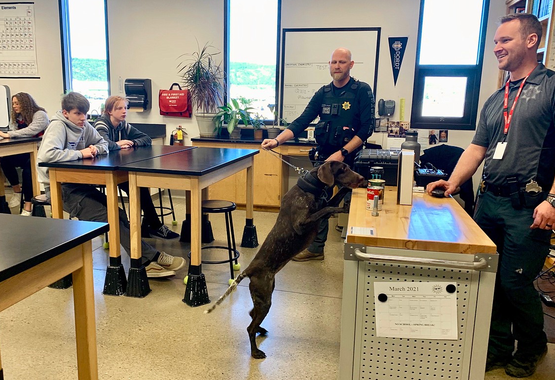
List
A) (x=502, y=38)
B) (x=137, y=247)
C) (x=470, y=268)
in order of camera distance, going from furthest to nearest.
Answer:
(x=137, y=247) → (x=502, y=38) → (x=470, y=268)

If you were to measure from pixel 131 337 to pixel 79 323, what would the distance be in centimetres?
88

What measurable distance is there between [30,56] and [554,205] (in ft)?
21.8

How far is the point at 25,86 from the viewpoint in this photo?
614 centimetres

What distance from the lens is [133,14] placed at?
18.4 ft

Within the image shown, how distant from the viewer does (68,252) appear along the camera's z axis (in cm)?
140

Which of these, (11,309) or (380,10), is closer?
(11,309)

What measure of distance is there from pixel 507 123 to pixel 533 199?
1.16ft

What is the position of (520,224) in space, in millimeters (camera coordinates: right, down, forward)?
(1047, 147, 1832)

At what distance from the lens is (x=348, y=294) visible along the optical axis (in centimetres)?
150

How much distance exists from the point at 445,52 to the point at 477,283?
13.6 ft

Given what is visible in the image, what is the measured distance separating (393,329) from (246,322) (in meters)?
1.24

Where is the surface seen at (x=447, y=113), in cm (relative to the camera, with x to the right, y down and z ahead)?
(200, -90, 503)

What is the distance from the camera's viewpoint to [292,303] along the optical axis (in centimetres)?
280

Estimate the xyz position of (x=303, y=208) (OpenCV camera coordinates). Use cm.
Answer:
(13, 9, 210)

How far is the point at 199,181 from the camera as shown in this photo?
264 cm

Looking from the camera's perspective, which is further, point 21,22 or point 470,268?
point 21,22

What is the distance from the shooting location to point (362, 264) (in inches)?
58.4

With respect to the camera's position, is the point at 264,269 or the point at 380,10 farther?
the point at 380,10

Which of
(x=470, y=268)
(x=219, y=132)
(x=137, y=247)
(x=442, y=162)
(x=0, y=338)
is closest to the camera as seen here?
(x=470, y=268)

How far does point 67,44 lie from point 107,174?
4.19 meters

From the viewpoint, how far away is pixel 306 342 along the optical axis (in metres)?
2.34

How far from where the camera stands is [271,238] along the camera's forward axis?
2.14 metres
